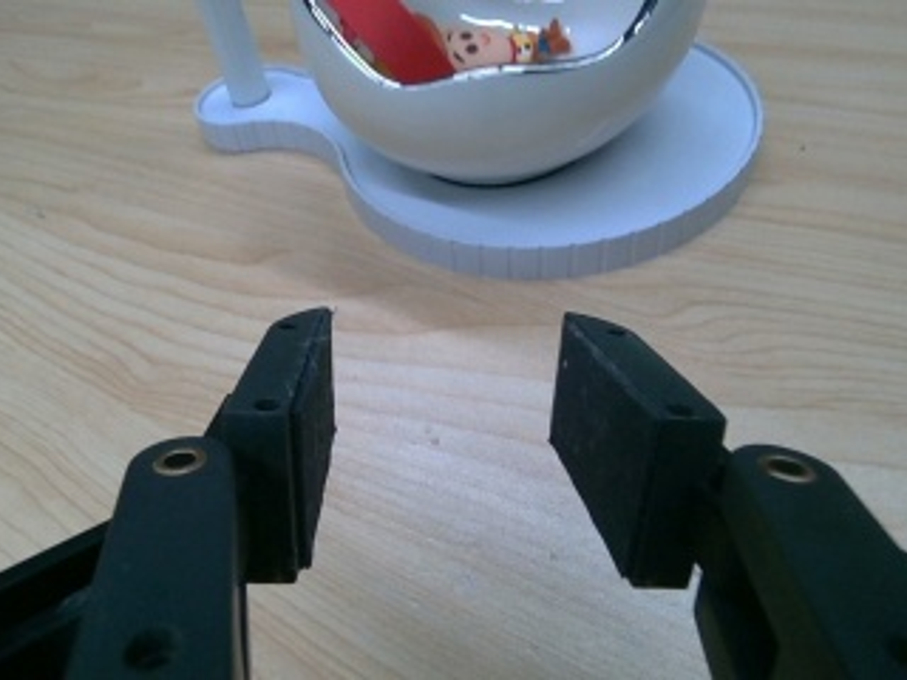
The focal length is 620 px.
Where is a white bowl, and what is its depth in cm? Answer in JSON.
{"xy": [486, 126], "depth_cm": 18.1}
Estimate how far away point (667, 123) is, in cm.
23.6
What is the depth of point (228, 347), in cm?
22.1
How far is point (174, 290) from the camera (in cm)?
24.5
